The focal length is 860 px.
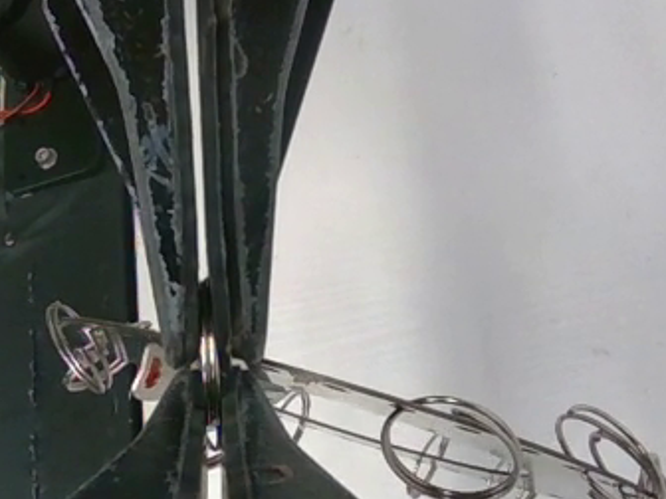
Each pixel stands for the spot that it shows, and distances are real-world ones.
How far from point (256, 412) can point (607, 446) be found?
29.5 cm

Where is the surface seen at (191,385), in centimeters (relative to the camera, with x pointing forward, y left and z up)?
(13.0, 2.2, -2.1)

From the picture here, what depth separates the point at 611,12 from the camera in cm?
44.9

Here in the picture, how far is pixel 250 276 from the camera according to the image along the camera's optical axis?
126 millimetres

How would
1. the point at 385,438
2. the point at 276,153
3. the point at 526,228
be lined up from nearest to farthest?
the point at 276,153 < the point at 385,438 < the point at 526,228

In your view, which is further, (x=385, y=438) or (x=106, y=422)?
(x=106, y=422)

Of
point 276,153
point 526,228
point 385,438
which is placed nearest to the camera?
point 276,153

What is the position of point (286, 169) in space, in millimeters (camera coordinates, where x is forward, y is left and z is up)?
(473, 27, 44)

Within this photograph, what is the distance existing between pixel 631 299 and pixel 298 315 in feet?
0.511

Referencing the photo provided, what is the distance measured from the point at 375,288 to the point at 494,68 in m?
0.130

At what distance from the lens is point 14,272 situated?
503mm

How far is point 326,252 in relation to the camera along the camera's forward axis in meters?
0.449

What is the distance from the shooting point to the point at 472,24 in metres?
0.471

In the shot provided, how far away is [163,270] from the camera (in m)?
0.123

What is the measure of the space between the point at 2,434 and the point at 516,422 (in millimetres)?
280

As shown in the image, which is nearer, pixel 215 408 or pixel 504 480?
pixel 215 408

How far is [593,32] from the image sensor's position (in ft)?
1.471

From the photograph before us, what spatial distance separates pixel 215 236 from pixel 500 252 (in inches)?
12.42

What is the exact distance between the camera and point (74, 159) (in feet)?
1.681

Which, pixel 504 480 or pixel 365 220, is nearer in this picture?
pixel 504 480

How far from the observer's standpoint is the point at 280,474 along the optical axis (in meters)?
0.095

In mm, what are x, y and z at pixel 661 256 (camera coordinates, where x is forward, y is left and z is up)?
(401, -144, -4)

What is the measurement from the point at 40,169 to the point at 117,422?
17.4 cm
